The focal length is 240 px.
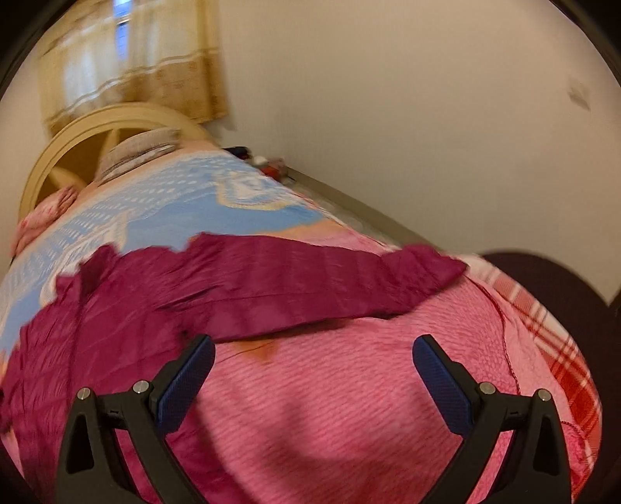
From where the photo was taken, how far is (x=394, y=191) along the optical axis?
111.6 cm

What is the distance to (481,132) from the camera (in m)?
0.590

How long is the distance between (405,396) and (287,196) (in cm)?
39.0

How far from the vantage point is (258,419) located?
153 millimetres

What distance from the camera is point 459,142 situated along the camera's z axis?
0.691m

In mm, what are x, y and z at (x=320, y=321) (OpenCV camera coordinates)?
(7, 52, 222)

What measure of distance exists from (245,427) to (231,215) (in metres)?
0.345

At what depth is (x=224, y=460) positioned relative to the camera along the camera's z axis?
0.414 feet

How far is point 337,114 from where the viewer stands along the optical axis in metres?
1.120

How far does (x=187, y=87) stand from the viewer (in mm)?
1053

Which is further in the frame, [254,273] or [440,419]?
[254,273]

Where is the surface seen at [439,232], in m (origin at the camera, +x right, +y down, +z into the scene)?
(0.594, -0.162, 1.003)

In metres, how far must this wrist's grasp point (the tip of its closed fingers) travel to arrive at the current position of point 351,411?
0.083

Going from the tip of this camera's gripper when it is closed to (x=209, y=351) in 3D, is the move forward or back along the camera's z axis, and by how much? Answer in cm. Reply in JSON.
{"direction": "back", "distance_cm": 3.0}

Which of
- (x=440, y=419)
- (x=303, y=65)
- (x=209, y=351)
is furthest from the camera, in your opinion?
(x=303, y=65)

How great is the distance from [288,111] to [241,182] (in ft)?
4.182

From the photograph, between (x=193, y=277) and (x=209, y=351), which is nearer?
(x=209, y=351)

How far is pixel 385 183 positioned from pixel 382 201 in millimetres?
113

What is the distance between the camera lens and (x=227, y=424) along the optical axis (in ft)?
0.486

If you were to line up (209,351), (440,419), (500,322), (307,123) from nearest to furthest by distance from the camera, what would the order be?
(209,351), (440,419), (500,322), (307,123)

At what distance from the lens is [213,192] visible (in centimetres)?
48.7

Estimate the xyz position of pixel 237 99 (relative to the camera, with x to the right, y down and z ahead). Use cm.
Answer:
(-53.0, -118.5, 132.1)

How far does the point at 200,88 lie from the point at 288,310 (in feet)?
5.410

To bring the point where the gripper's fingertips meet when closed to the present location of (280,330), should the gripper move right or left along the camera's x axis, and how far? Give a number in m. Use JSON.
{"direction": "left", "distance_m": 0.031}

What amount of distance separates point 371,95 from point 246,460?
49.41 inches

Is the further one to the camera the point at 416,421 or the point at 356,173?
the point at 356,173

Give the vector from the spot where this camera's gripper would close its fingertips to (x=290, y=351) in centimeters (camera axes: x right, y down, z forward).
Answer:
(-2.0, 3.7, 7.0)
